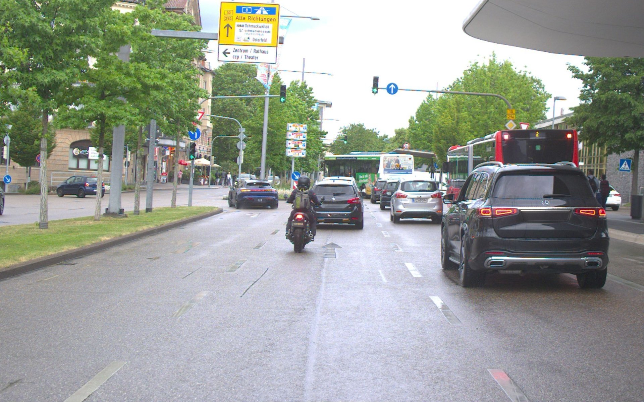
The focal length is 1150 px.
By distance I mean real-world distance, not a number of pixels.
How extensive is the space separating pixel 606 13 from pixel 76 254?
23887mm

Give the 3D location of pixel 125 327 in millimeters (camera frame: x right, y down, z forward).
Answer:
(-1989, 1329, 11788)

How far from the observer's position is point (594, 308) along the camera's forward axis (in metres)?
14.2

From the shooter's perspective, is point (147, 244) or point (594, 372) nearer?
point (594, 372)

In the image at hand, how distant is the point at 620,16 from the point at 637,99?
28.3 m

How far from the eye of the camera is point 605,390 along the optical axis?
28.2 ft

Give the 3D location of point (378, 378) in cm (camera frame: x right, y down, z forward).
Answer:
(46, 140, 889)

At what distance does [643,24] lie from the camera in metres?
40.6

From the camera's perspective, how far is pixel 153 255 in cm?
2201

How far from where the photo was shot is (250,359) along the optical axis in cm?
986

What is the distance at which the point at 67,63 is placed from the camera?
2794cm

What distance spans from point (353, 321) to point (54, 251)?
9.45 metres

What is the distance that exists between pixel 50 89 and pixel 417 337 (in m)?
18.1

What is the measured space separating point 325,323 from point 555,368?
323 centimetres

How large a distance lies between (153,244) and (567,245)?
39.5 ft

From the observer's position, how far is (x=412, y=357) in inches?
388

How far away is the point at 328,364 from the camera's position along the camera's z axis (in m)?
9.59

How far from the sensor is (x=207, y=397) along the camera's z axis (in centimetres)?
808

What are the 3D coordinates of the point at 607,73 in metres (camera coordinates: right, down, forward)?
(17.46, -7.42, 69.68)

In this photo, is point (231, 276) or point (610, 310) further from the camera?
point (231, 276)

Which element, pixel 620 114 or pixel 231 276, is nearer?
pixel 231 276

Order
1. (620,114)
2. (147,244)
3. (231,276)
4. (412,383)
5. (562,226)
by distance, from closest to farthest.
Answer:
(412,383) < (562,226) < (231,276) < (147,244) < (620,114)

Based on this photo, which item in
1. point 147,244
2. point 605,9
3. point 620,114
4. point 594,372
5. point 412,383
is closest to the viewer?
point 412,383
